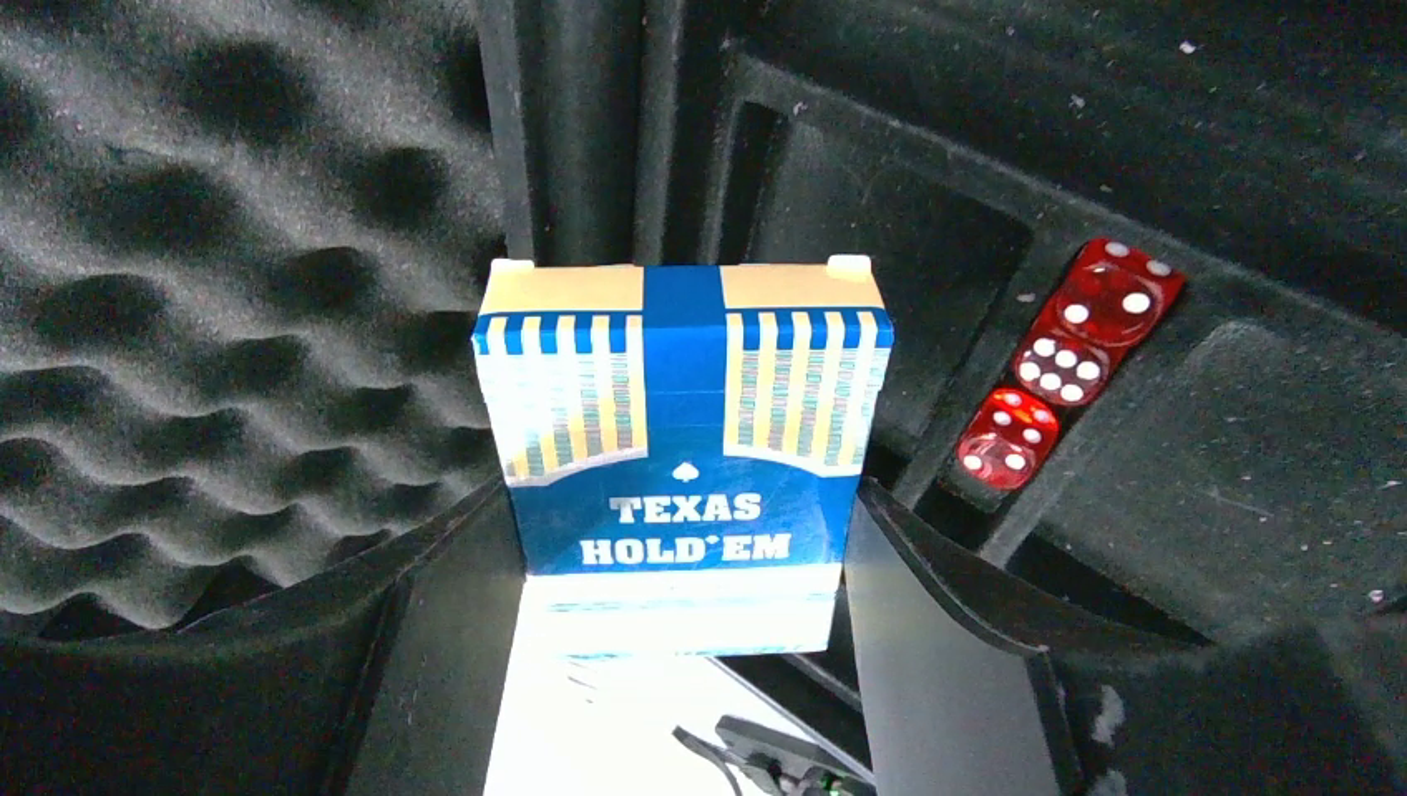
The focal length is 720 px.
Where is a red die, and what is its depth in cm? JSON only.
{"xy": [1012, 430], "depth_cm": 17.0}
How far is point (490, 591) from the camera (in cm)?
11.6
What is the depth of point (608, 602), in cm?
14.9
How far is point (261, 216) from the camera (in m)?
0.161
